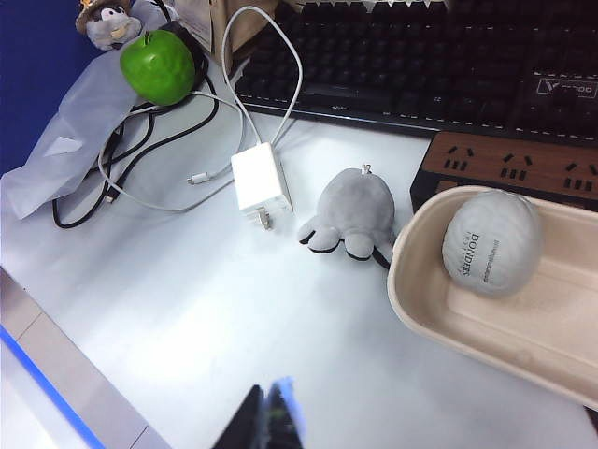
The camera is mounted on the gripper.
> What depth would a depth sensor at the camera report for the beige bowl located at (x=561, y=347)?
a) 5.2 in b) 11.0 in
b
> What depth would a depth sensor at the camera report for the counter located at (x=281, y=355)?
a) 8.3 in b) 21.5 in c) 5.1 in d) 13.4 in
d
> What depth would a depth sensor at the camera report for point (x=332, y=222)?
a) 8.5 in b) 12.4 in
b
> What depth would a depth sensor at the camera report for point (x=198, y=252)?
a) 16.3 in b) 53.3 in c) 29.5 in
a
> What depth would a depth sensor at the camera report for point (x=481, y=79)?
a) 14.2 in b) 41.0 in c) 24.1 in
a
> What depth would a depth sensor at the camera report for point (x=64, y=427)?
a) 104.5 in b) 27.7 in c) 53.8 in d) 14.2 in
d
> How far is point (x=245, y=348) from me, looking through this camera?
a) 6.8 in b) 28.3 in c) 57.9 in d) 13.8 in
d
